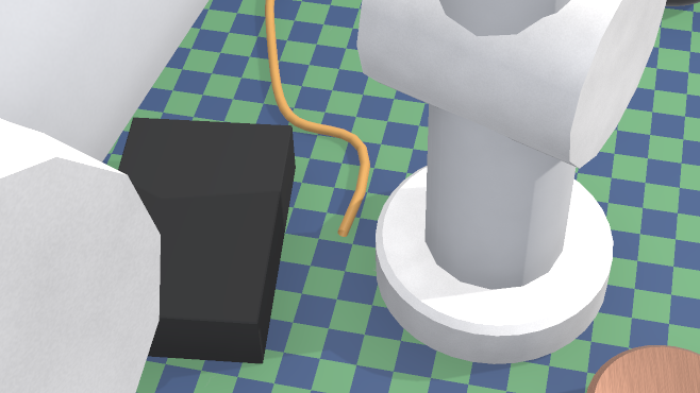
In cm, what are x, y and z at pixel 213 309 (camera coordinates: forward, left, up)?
(70.3, 7.4, -6.1)

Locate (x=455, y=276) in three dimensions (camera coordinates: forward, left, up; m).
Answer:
(0.717, -0.058, -0.044)

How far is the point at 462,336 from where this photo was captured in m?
0.704

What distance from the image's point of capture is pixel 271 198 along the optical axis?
754 mm

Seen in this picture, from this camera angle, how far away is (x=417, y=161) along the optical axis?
0.823 m

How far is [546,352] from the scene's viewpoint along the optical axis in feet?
2.358

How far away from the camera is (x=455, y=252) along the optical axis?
27.65 inches

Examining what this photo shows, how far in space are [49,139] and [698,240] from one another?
1.968ft

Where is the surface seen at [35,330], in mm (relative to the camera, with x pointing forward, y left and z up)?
(232, 56, -24)

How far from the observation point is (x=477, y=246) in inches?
27.15

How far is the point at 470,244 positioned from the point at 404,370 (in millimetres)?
84

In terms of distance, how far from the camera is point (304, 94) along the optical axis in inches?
34.09

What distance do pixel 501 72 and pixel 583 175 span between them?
0.254 m

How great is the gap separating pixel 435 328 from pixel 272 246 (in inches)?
4.11

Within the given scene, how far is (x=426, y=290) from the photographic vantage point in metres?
0.714

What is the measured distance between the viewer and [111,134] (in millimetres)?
268

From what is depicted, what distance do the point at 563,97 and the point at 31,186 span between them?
1.247 ft

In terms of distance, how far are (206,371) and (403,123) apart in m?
0.220
